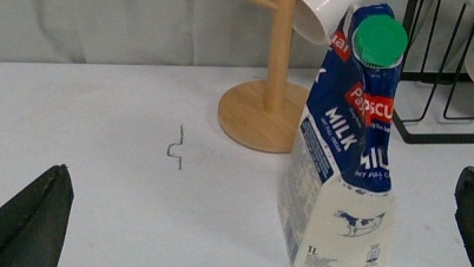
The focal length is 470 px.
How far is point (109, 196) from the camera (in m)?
0.442
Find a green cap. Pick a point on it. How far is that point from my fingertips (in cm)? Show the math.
Where the fingertips would meet: at (253, 170), depth ~ 10.2 cm
Green cap: at (381, 39), depth ~ 28.1 cm
Ahead = object depth - fingertip depth = 28.1 - 10.2 = 17.9 cm
Right of the fingertips ~ 9.2 cm
Down from the fingertips ~ -4.0 cm
Straight-line distance = sqrt(ahead**2 + right**2 + down**2) = sqrt(17.9**2 + 9.2**2 + (-4.0)**2) = 20.5 cm
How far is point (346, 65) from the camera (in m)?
0.338
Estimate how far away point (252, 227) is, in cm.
41.3
